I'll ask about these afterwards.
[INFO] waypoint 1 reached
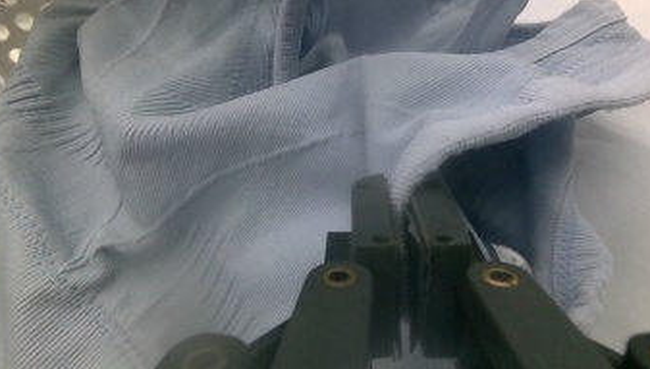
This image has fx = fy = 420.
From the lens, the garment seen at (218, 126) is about 15.4 centimetres away.
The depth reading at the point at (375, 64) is 15.3 centimetres.
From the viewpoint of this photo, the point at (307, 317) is 6.0 centimetres away.
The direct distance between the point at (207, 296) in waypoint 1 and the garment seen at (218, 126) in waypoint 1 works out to 6.0 centimetres.
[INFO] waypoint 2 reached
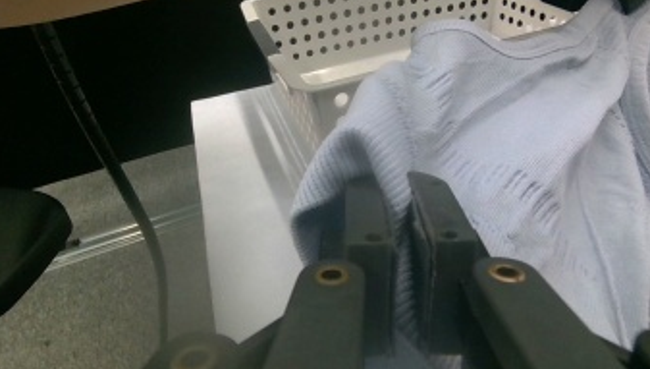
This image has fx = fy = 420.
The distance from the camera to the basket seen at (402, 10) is 43.4 centimetres.
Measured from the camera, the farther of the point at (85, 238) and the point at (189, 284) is the point at (85, 238).
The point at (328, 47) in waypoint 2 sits 43.3 centimetres from the camera.
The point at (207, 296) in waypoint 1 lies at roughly 14.8 centimetres from the camera.
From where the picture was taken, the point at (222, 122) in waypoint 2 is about 39.0 centimetres away.
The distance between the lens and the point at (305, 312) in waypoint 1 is 6.1 centimetres.
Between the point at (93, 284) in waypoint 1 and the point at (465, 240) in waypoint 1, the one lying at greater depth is the point at (93, 284) in waypoint 1.
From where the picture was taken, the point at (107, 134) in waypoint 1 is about 17.3 centimetres away.
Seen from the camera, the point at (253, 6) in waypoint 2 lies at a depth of 39.2 centimetres.
